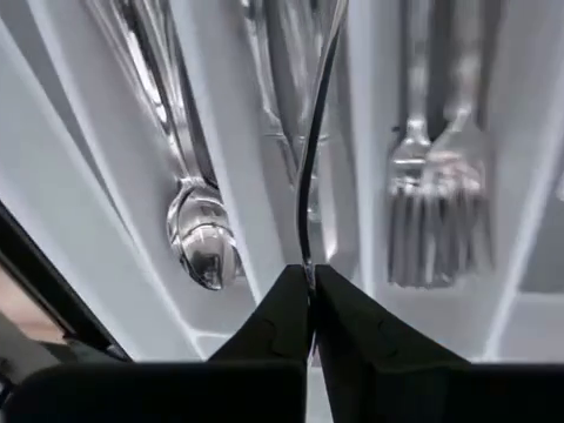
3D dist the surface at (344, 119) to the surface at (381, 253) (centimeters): 7
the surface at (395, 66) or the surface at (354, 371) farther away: surface at (395, 66)
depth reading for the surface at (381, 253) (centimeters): 19
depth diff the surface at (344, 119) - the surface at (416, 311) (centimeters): -5
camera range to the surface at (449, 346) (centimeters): 21
